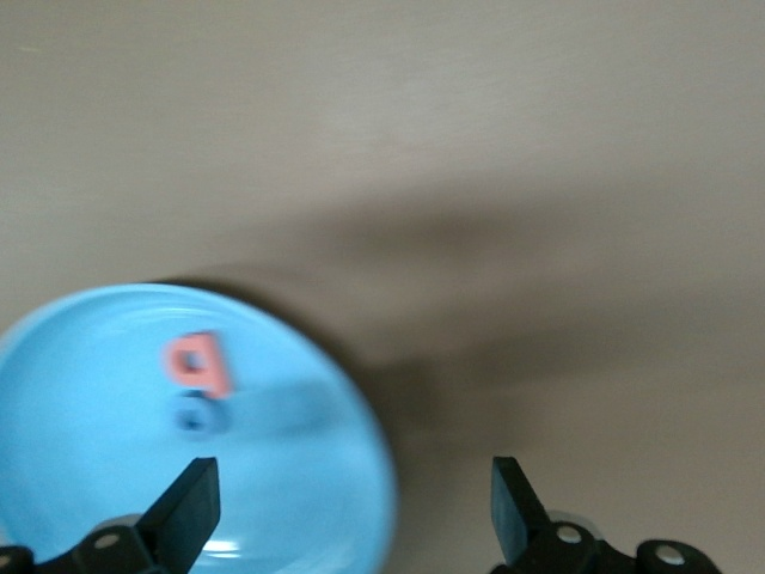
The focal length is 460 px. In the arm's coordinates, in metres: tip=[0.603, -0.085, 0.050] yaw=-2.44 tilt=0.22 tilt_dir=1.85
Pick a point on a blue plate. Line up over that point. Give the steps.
Blue plate: pixel (93, 437)
Going straight down, the gripper lands at: (368, 419)
Offset right in the picture ≈ -0.138 m
Offset up in the picture ≈ -0.022 m
Picture right, in the arm's axes = (cos(yaw), sin(yaw)) = (cos(-2.44), sin(-2.44)) = (-0.764, -0.645)
Picture up, in the arm's axes = (-sin(yaw), cos(yaw)) = (0.645, -0.764)
Move = offset right × picture right + offset up × picture up = -0.138 × (-0.764, -0.645) + (-0.022) × (0.645, -0.764) = (0.091, 0.106) m
Goal = tip + move = (0.603, -0.085) + (0.091, 0.106) = (0.694, 0.021) m
Length of the move = √(0.091² + 0.106²) = 0.140 m
Lined up already (within 0.02 m)? 0.140 ≥ 0.02, so no
